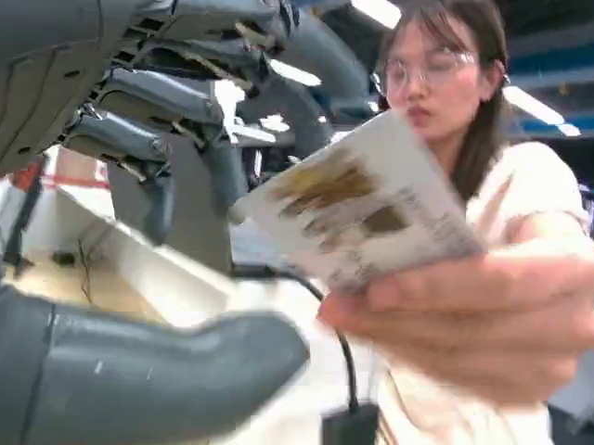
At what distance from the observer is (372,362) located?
40.8cm

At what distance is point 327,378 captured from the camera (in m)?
0.375

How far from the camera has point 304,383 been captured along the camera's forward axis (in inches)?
14.20

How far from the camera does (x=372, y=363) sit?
16.05 inches

